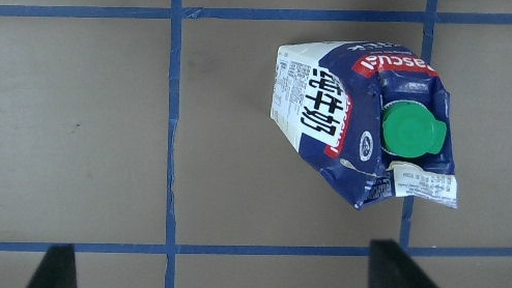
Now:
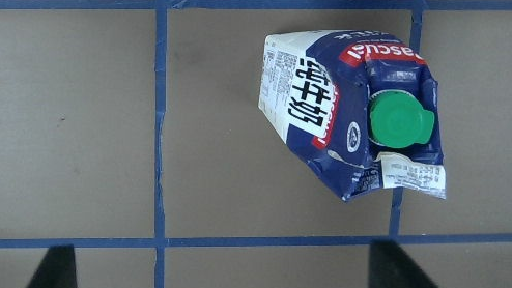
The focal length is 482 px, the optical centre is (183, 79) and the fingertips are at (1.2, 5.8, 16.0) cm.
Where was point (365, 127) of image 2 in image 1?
[377, 137]
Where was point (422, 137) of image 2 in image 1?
[434, 147]
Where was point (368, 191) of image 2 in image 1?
[380, 199]
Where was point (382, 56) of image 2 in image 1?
[395, 67]
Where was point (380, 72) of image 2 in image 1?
[393, 82]
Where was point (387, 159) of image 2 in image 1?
[399, 168]
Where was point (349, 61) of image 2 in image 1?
[362, 72]
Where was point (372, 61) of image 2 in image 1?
[385, 72]
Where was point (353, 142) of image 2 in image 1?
[366, 151]
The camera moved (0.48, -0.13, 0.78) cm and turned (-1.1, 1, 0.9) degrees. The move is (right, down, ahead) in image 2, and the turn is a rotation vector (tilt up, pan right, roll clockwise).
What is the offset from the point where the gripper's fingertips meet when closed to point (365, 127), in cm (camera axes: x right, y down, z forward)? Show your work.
Same point in image 1: (377, 137)
Lens distortion: small
With the camera's turn undone = (377, 137) rotated by (1.1, -1, -0.9) degrees = (368, 124)
Parallax in x = 368 − 365 = 3 px, too small to triangulate
Depth by eye ≈ 26.4 cm
Right of the camera = (x − centre x) × depth / focal length = (365 − 183) × 26.4 / 482 = 10.0 cm
Down from the camera = (y − centre y) × depth / focal length = (127 − 79) × 26.4 / 482 = 2.6 cm
From the fingertips = (right, down, depth) − fingertips = (10.0, 2.6, 26.4) − (1.2, 5.8, 16.0) = (8.8, -3.2, 10.4) cm
Would the fingertips close on that exact spot? no
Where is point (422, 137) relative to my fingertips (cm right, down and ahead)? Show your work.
Same point in image 1: (434, 147)
Lens distortion: small
With the camera's turn undone = (434, 147) rotated by (1.1, -1, -0.9) degrees = (424, 133)
Parallax in y = 133 − 137 = -4 px, too small to triangulate
Depth by eye ≈ 26.5 cm
Right of the camera = (x − centre x) × depth / focal length = (422 − 183) × 26.5 / 482 = 13.1 cm
Down from the camera = (y − centre y) × depth / focal length = (137 − 79) × 26.5 / 482 = 3.2 cm
From the fingertips = (right, down, depth) − fingertips = (13.1, 3.2, 26.5) − (1.2, 5.8, 16.0) = (11.9, -2.6, 10.5) cm
Would the fingertips close on that exact spot? no
